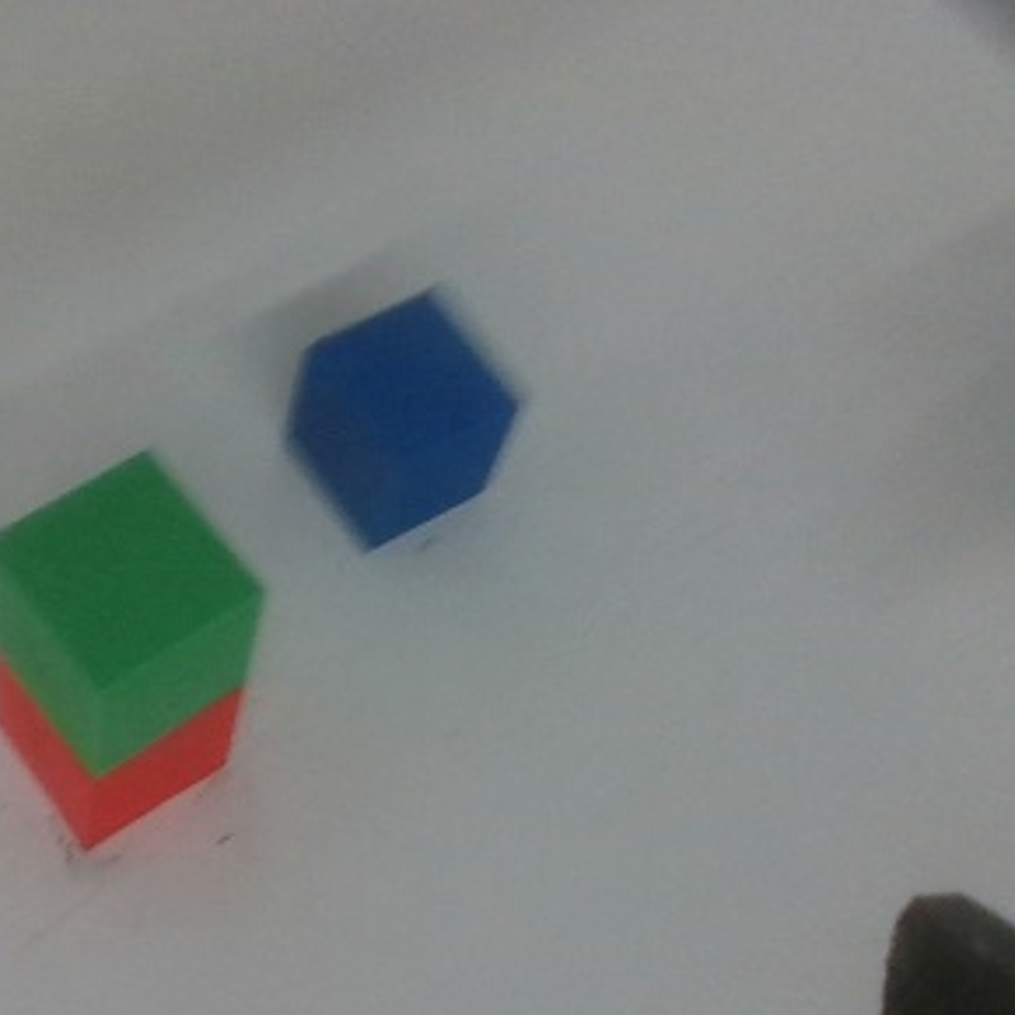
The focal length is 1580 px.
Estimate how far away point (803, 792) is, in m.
0.491
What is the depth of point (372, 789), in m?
0.471
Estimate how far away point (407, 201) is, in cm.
58.5
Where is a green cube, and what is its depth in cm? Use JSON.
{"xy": [117, 586], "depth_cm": 37.1}
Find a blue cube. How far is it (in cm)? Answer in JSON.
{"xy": [404, 407], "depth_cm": 47.6}
